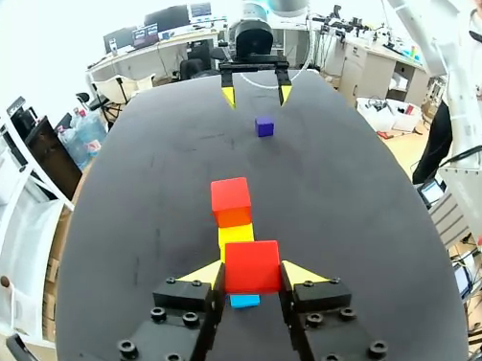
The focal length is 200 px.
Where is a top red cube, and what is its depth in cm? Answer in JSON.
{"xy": [230, 197], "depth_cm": 15.9}
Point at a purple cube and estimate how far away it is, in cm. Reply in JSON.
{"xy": [264, 124], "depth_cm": 37.4}
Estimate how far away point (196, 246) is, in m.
0.257
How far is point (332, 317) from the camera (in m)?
0.065
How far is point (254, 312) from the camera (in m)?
0.202
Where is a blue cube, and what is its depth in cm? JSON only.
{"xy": [239, 302], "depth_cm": 18.6}
